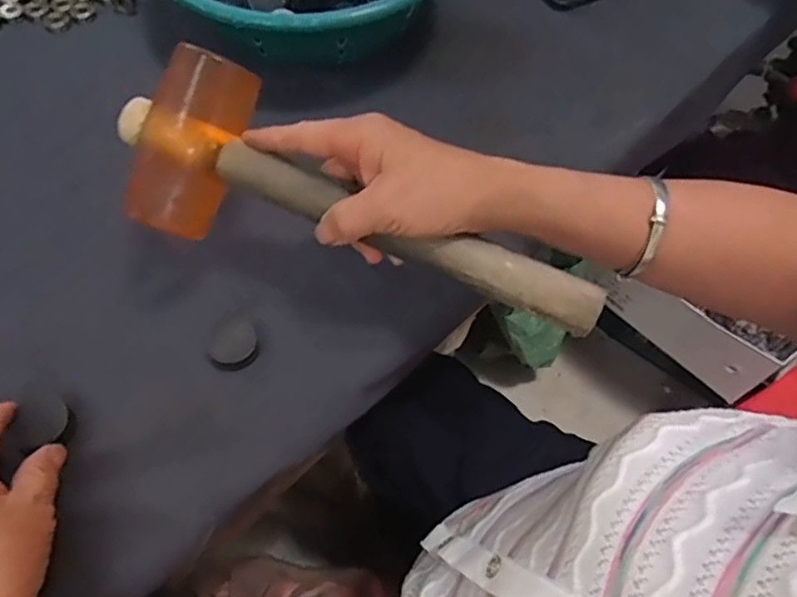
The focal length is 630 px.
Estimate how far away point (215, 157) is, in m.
0.34
